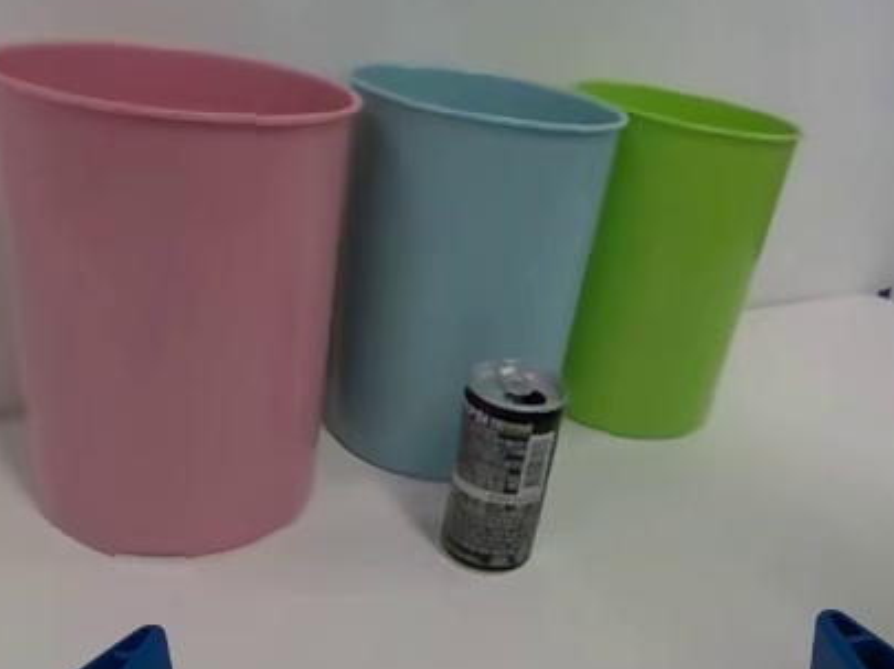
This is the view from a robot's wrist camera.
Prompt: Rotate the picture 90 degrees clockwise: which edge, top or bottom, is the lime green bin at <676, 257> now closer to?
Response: bottom

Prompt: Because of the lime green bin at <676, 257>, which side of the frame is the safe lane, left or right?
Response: left

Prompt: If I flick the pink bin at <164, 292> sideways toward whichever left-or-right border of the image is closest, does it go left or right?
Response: left

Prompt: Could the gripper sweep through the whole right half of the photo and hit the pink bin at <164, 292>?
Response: no

